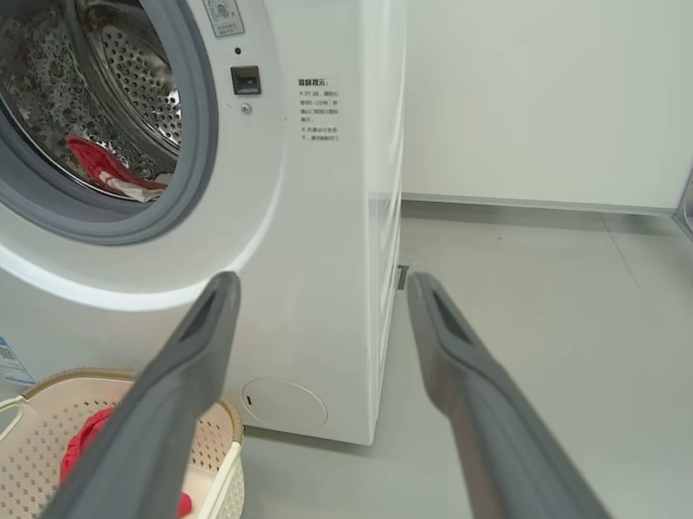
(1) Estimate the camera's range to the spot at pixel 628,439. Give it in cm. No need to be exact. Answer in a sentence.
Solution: The z-distance from the camera to the spot at pixel 628,439 is 56 cm.
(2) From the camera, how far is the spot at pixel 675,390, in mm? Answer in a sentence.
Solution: The spot at pixel 675,390 is at a depth of 614 mm.
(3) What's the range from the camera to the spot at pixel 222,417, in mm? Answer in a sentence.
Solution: From where the picture was taken, the spot at pixel 222,417 is about 437 mm away.
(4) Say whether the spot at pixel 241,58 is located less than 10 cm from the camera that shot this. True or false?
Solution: False
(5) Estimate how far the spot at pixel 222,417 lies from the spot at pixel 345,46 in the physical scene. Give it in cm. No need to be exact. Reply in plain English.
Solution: Straight-line distance, the spot at pixel 345,46 to the spot at pixel 222,417: 36 cm.
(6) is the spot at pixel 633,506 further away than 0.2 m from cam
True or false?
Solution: True
